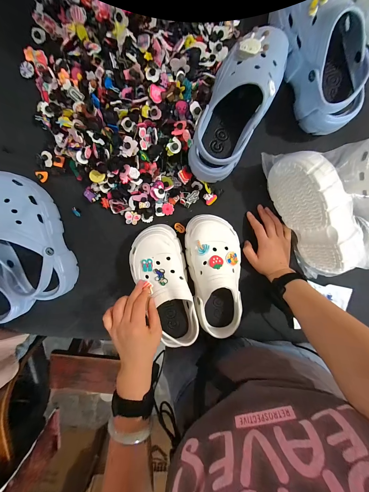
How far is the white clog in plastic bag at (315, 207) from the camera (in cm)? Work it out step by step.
Edge pixels: (315, 151), (315, 278)
Real size ~ 25.3 cm
Apparent size = 278 - 151 = 127 px
Focal length ~ 200 px
Distance = focal length * real size / apparent size = 200 * 25.3 / 127 = 39.8 cm
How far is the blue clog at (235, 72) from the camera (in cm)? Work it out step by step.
Edge pixels: (274, 27), (198, 180)
Real size ~ 31.0 cm
Apparent size = sqrt((274 - 198)**2 + (180 - 27)**2) = 171 px
Distance = focal length * real size / apparent size = 200 * 31.0 / 171 = 36.3 cm
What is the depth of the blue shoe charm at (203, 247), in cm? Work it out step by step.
Edge pixels: (199, 240), (199, 255)
Real size ~ 2.8 cm
Apparent size = 255 - 240 = 15 px
Distance = focal length * real size / apparent size = 200 * 2.8 / 15 = 37.3 cm
